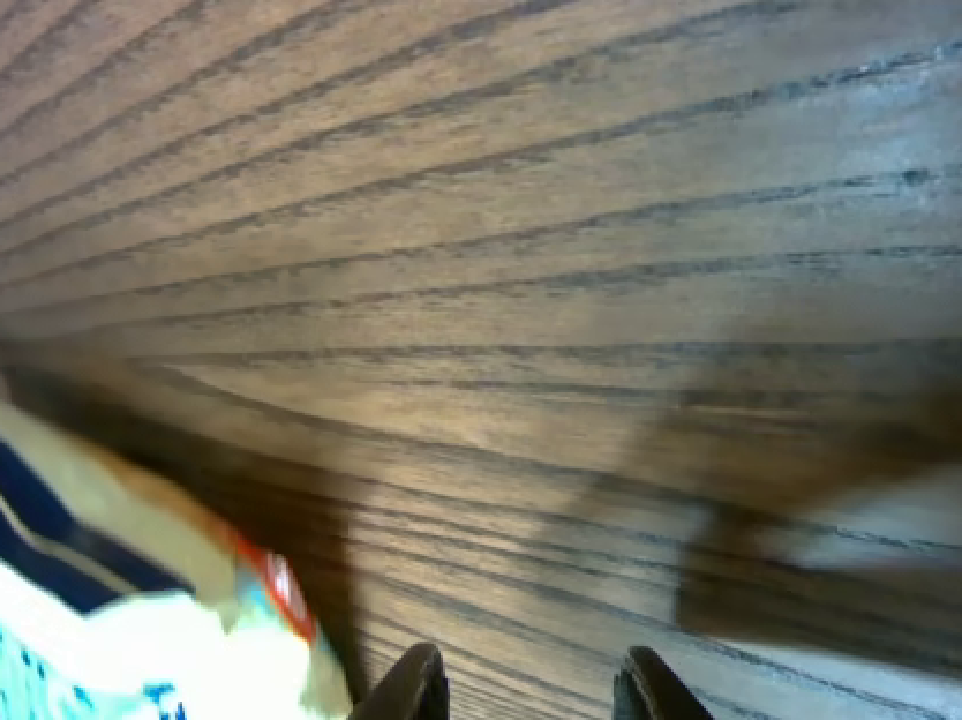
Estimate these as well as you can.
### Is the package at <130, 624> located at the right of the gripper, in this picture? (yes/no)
no

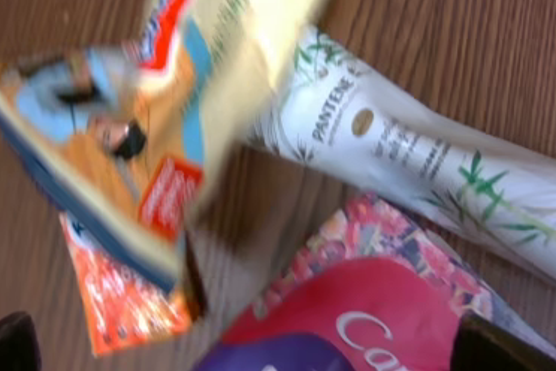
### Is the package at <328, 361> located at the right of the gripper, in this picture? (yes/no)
yes

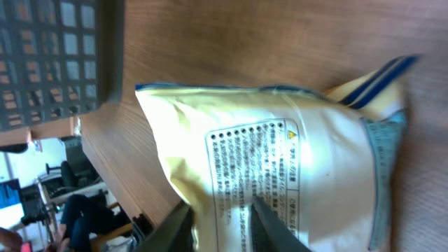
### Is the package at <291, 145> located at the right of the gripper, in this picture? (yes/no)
yes

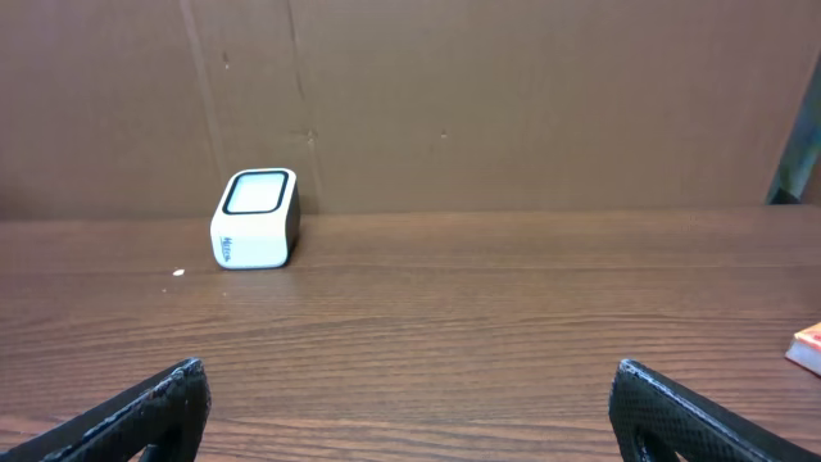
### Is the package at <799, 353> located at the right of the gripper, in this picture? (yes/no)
yes

